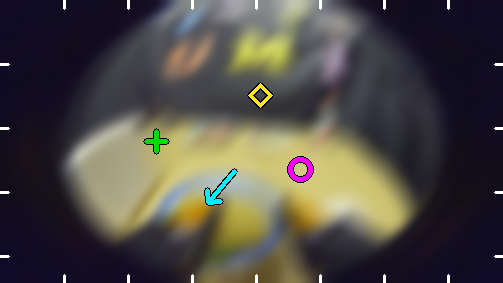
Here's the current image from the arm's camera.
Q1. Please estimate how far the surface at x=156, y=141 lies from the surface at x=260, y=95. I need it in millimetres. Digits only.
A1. 595

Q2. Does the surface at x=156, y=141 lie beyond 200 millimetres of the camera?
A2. Yes

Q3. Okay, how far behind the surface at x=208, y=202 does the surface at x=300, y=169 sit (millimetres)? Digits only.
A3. 197

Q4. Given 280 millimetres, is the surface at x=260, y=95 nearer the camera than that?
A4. No

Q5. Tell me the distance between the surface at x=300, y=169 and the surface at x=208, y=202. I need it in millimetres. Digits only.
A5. 264

